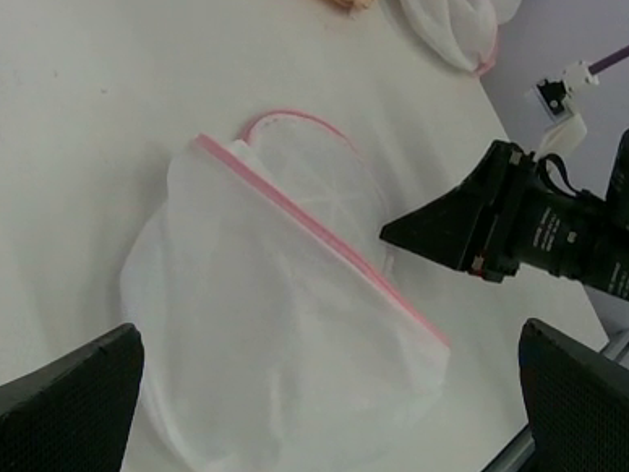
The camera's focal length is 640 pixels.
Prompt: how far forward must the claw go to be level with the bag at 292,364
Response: About 3.0 in, forward only.

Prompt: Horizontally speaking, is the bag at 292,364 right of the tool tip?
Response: No.

